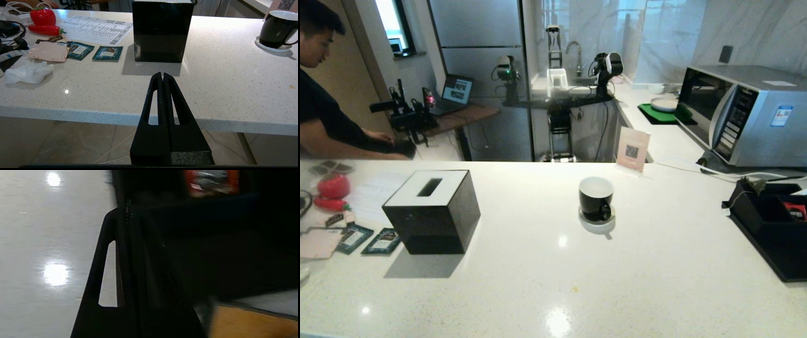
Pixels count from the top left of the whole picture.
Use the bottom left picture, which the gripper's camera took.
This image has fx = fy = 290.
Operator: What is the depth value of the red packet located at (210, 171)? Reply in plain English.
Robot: That's 350 millimeters.
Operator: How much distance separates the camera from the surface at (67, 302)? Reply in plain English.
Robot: Close to 356 millimeters.
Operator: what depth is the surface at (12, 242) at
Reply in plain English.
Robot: Somewhere near 382 millimeters.
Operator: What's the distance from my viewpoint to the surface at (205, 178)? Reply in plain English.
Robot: About 347 millimeters.
